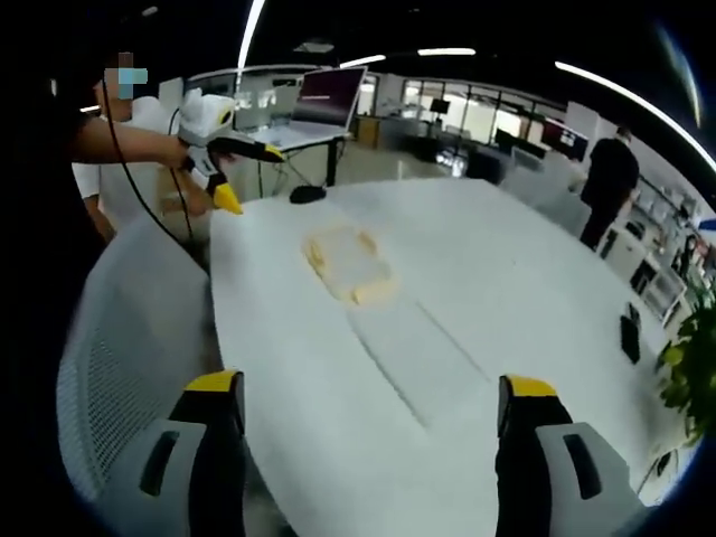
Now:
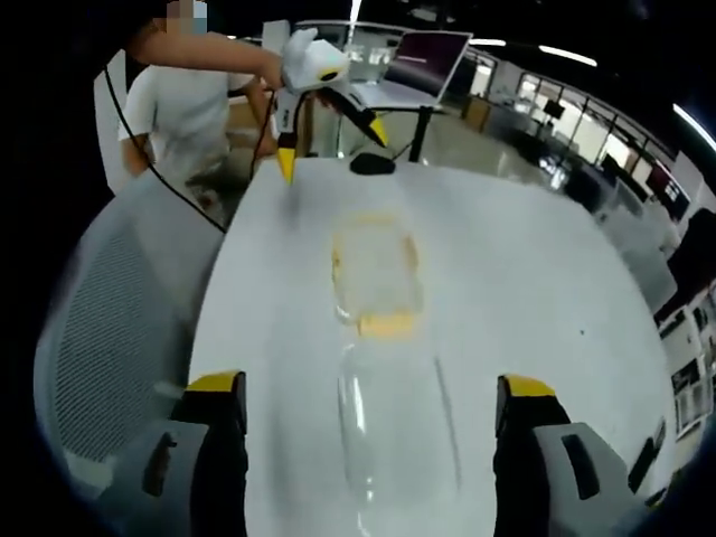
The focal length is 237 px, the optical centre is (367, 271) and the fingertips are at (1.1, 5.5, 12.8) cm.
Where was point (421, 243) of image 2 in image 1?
[373, 235]
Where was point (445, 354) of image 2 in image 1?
[425, 301]
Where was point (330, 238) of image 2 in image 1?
[301, 249]
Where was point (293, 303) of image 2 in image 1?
[295, 299]
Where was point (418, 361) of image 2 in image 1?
[406, 309]
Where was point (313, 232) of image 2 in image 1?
[283, 249]
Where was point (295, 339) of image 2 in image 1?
[310, 322]
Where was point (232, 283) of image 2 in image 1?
[236, 302]
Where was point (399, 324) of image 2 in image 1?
[381, 290]
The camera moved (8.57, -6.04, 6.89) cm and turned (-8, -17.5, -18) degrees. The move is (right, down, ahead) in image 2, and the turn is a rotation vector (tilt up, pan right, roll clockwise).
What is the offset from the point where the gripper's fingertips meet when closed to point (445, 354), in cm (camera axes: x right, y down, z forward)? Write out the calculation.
In image 1: (425, 301)
Lens distortion: too large to triangulate
Depth by eye ≈ 24.6 cm
Right of the camera ≈ 8.8 cm
Down from the camera ≈ 9.3 cm
From the fingertips = (right, down, depth) − fingertips = (8.8, 9.3, 24.6) − (1.1, 5.5, 12.8) = (7.7, 3.8, 11.8) cm
If I closed now, would that point be between the fingertips? no
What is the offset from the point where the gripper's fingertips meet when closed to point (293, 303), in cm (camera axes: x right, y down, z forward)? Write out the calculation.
In image 1: (295, 299)
Lens distortion: small
Without the rotation = (295, 299) rotated by (8, 17.5, 18) degrees = (369, 254)
Shift in x = 369 − 293 = 76 px
Pixels from centre = 369 − 367 = 2 px
Depth = (focal length × move right − pixels from centre × move ahead) / shift = (237 × 8.57 − 2 × 6.89) / 76 = (2031.09 − 13.78) / 76 = 2017.31 / 76 = 26.5 cm
Right of the camera ≈ -8.6 cm
Down from the camera ≈ 3.7 cm
From the fingertips = (right, down, depth) − fingertips = (-8.6, 3.7, 26.5) − (1.1, 5.5, 12.8) = (-9.7, -1.8, 13.7) cm
If I closed now, would that point be between the fingertips? no
